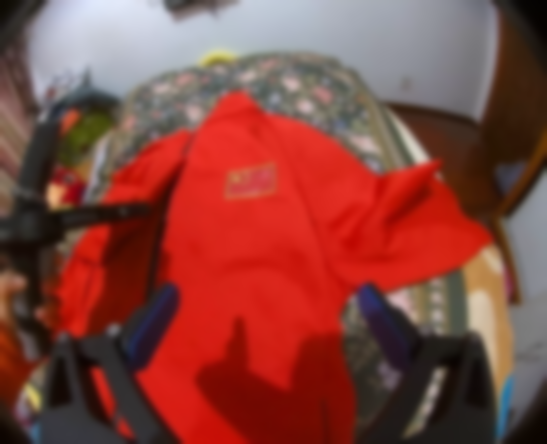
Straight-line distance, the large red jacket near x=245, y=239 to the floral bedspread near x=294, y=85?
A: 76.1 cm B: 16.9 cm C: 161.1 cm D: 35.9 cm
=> D
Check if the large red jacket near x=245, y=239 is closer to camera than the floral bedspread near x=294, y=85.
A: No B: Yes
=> B
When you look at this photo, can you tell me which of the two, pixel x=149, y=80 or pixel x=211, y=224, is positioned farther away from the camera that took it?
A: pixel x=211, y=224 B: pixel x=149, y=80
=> B
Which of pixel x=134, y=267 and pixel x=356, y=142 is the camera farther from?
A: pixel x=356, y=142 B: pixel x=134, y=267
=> A
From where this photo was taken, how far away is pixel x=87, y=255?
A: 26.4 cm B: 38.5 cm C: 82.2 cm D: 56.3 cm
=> A
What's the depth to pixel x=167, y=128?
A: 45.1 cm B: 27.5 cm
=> A
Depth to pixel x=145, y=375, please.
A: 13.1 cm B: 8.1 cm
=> A
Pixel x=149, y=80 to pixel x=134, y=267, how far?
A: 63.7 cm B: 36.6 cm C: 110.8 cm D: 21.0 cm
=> A
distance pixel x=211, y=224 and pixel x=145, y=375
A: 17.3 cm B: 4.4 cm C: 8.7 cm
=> A
